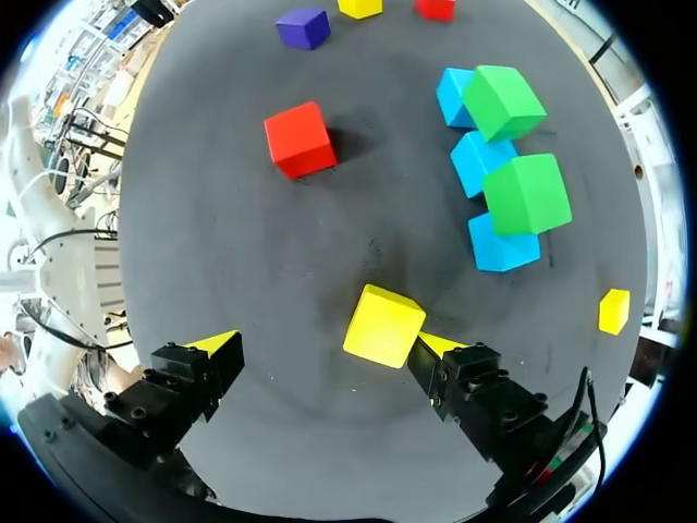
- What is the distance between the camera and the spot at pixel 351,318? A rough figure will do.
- It's about 5 in away.
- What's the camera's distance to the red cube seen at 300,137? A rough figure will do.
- 4 in from the camera.
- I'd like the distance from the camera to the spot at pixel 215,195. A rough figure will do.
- I'd estimate 6 in.
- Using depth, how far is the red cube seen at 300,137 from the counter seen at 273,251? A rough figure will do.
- That's roughly 3 in.
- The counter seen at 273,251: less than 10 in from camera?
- yes
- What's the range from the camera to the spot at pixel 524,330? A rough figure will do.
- Estimated at 4 in.
